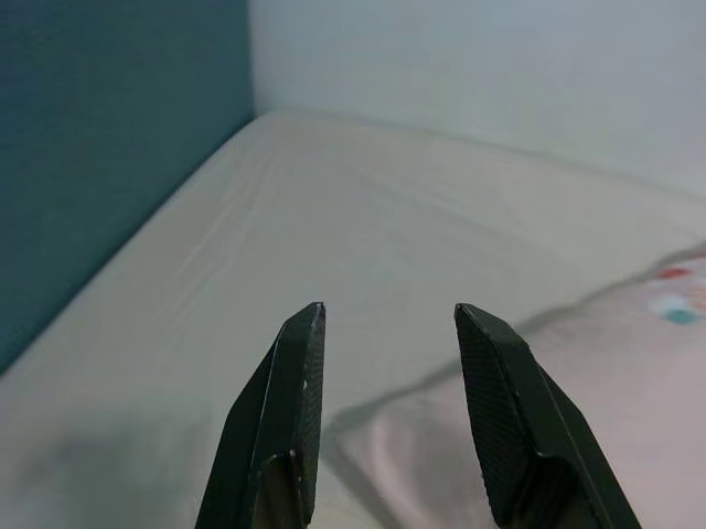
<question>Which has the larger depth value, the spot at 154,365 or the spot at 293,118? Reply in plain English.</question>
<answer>My answer is the spot at 293,118.</answer>
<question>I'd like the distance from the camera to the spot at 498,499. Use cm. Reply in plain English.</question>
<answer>Close to 8.0 cm.</answer>
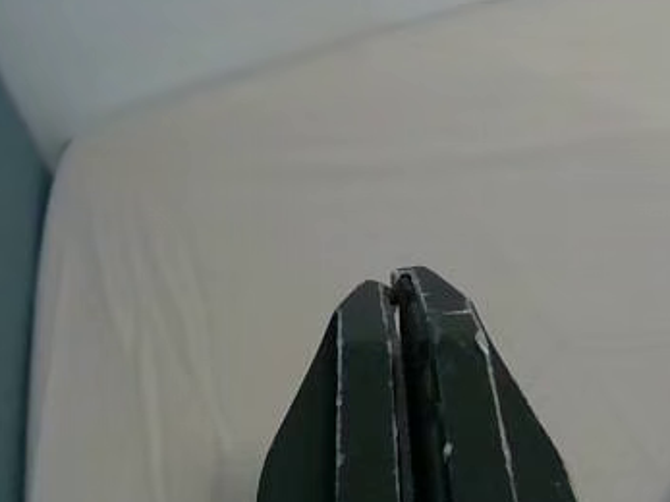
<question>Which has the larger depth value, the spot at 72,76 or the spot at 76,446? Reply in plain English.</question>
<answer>My answer is the spot at 72,76.</answer>
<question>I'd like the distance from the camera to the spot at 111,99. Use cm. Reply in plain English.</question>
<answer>Close to 86.3 cm.</answer>
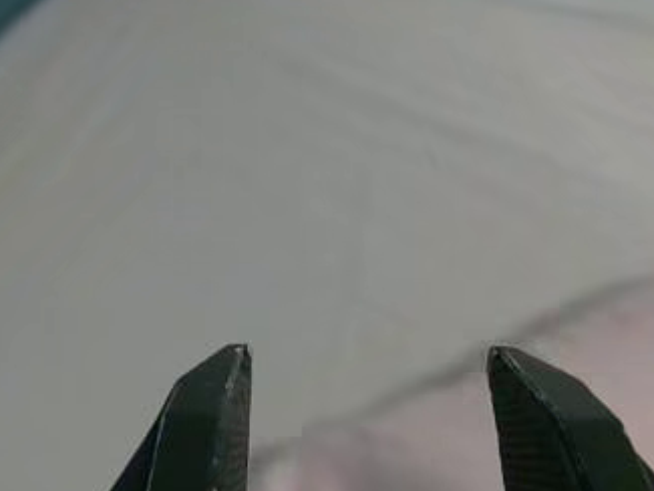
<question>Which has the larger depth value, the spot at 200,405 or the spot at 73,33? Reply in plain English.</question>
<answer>My answer is the spot at 73,33.</answer>
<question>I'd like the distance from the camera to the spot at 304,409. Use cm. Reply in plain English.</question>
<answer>Close to 50.2 cm.</answer>
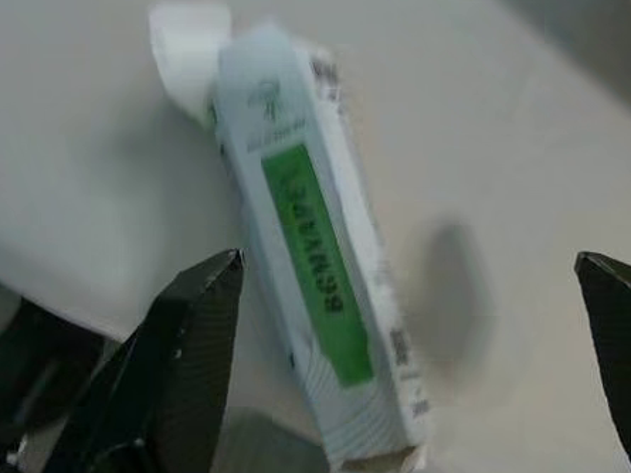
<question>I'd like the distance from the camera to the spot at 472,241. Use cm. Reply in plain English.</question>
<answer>Close to 16.8 cm.</answer>
